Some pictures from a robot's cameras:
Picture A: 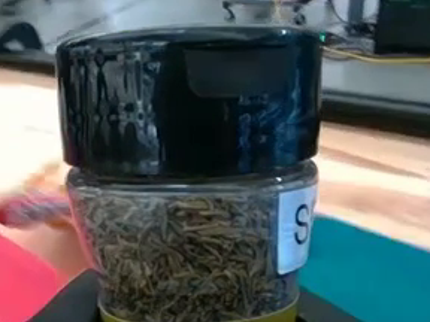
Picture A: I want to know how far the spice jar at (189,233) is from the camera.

Roughly 67 mm.

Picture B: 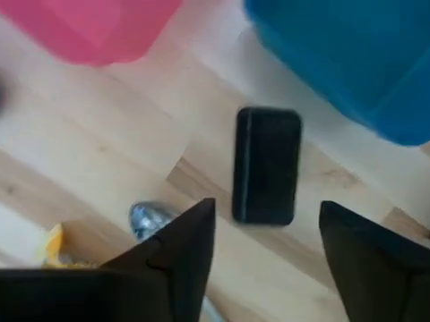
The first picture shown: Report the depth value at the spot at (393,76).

About 2625 mm from the camera.

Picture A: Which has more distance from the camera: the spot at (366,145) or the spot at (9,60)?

The spot at (9,60) is the farther one.

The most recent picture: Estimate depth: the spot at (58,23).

Roughly 210 mm from the viewpoint.

